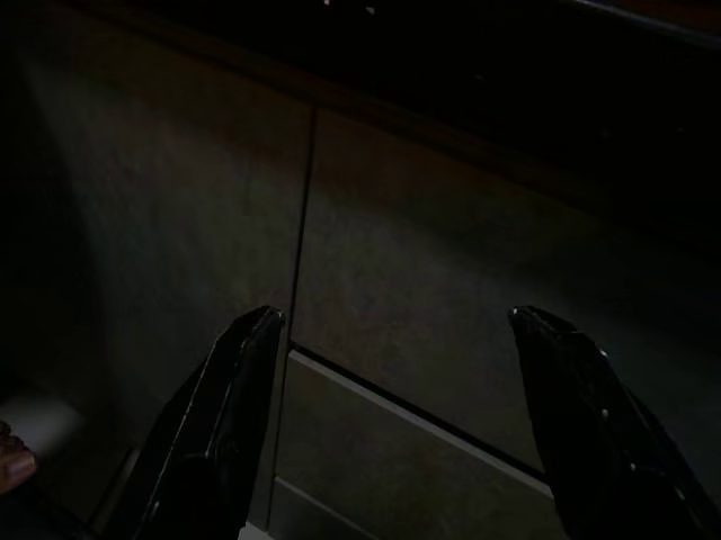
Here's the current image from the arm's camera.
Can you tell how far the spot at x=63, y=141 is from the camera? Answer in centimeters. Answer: Approximately 29.5 cm.
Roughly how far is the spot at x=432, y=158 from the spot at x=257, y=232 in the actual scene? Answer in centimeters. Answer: Approximately 11.6 cm.
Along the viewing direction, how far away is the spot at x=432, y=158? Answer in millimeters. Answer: Approximately 189 mm.
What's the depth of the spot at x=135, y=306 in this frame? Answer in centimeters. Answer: Approximately 36.8 cm.
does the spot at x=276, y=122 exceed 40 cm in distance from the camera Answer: Nope.
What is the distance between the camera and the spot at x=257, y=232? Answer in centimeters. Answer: Approximately 25.9 cm.
